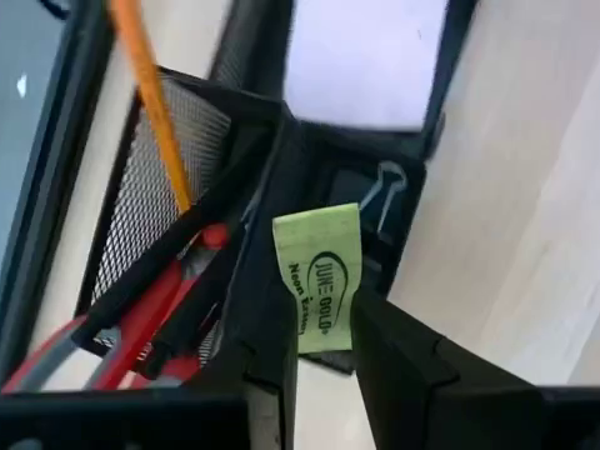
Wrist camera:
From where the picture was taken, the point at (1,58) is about 118.3 centimeters away.
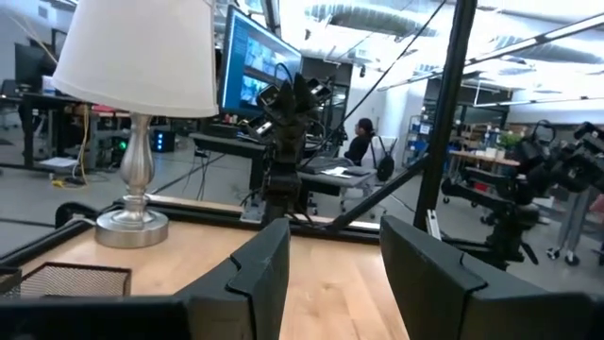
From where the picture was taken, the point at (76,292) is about 38.3 centimeters away.
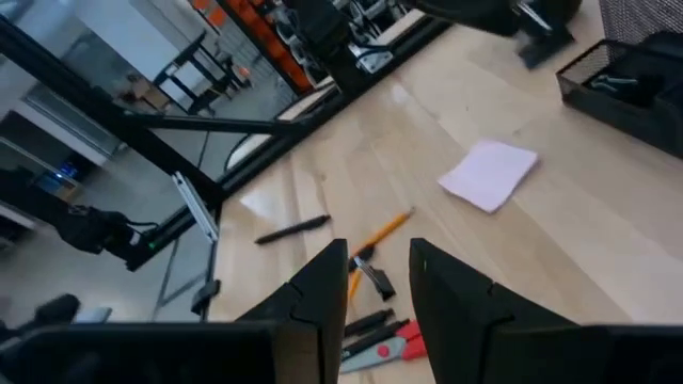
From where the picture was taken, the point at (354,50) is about 61.4 centimeters away.
